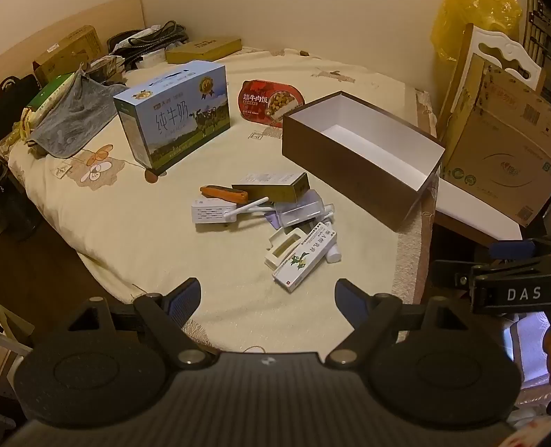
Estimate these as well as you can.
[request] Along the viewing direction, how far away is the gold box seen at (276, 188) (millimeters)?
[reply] 468 mm.
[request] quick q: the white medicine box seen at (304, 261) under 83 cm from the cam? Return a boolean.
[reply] True
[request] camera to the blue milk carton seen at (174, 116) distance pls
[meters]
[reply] 0.547 m.
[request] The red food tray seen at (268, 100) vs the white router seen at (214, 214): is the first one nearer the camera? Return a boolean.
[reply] False
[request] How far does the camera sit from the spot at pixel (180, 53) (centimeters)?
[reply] 112.9 cm.
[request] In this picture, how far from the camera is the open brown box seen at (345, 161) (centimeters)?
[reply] 50.5 cm.
